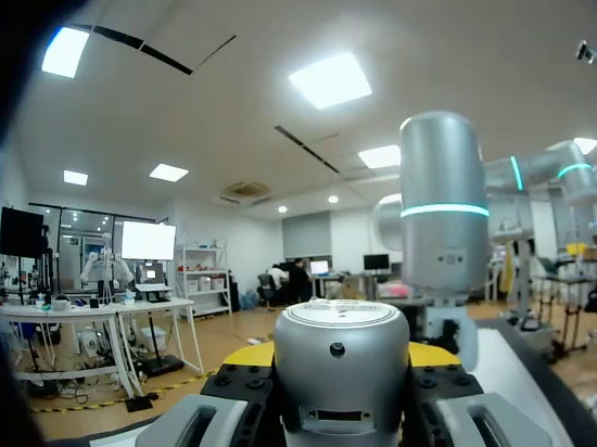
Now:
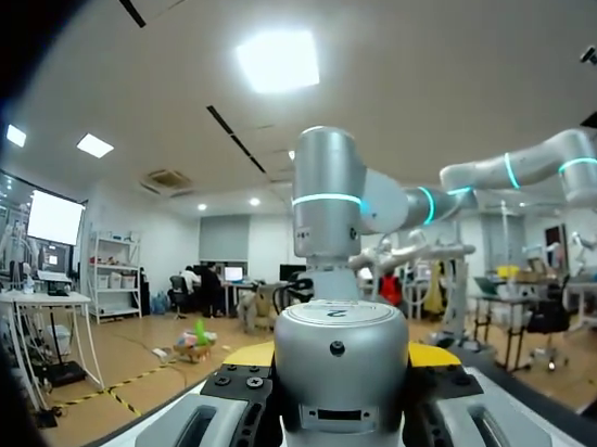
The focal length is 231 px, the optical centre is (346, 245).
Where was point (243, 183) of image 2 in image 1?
[319, 185]
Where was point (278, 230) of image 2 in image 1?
[359, 223]
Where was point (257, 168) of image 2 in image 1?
[331, 170]
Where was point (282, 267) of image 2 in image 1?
[366, 257]
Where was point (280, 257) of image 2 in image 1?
[363, 248]
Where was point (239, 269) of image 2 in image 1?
[324, 262]
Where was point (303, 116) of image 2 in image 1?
[364, 122]
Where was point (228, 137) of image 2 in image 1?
[299, 148]
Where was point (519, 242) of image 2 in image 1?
[587, 217]
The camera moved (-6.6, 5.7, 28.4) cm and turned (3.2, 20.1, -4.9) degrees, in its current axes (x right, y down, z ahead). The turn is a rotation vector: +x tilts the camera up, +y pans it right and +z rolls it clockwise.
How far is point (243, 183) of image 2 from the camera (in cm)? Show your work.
Same point in image 1: (319, 185)
Lens distortion: too large to triangulate
Depth ≈ 375.9 cm
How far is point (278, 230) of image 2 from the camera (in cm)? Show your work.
Same point in image 1: (359, 223)
Lens distortion: small
Without the rotation = (359, 223) rotated by (-3.2, -20.1, 4.9) degrees = (277, 233)
Parallax in y = 233 − 230 = 3 px, too small to triangulate
Depth ≈ 492.2 cm
